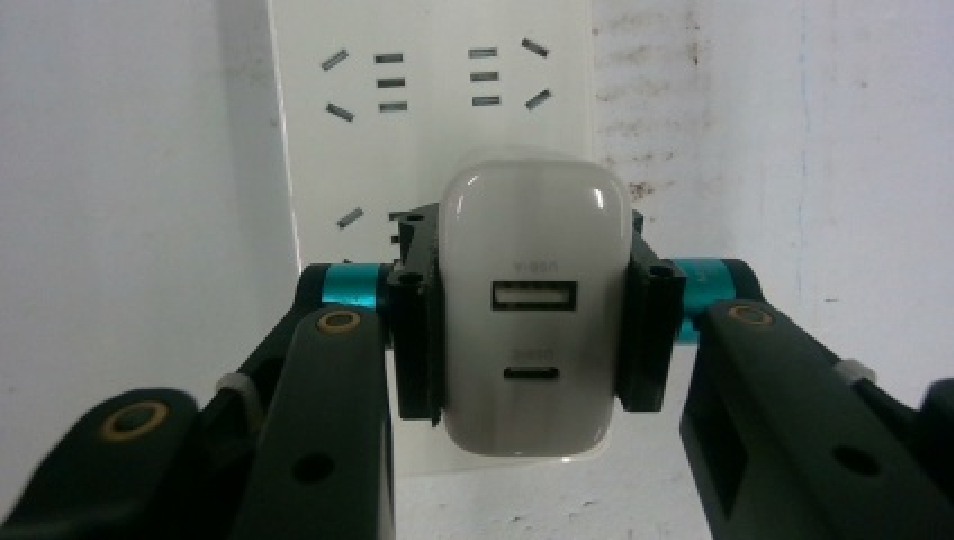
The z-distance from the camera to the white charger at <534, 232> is 8.8 cm.
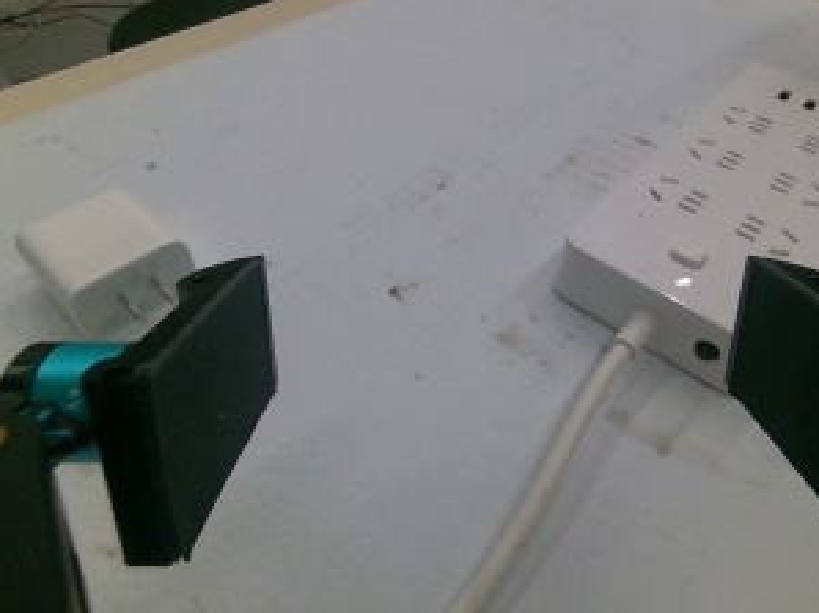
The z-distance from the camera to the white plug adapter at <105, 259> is 22.1 cm.
